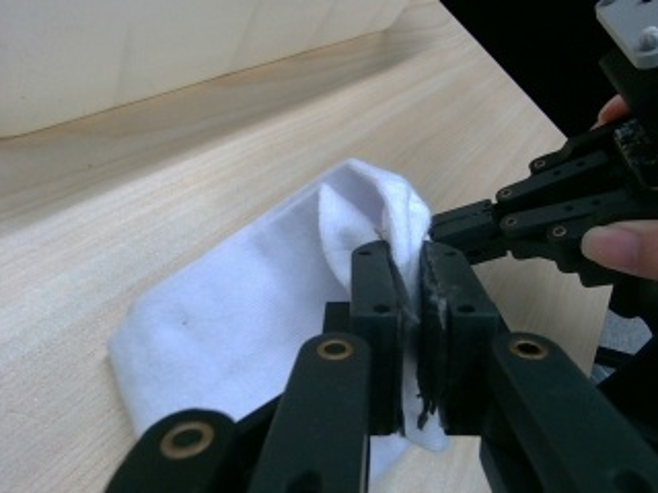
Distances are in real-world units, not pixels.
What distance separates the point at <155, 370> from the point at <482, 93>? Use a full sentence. The 3D distance between the point at <155, 370> and the point at <482, 93> comes to 12.5 inches.
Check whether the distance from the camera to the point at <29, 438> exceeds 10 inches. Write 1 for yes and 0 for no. 0
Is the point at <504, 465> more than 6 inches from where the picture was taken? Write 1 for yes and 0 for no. 0
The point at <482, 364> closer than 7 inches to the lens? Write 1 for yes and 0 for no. 1
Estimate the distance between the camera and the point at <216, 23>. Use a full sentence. The camera depth at the point at <216, 23> is 7.0 inches.
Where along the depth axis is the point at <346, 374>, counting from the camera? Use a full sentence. The z-distance from the camera to the point at <346, 374> is 2.5 inches.
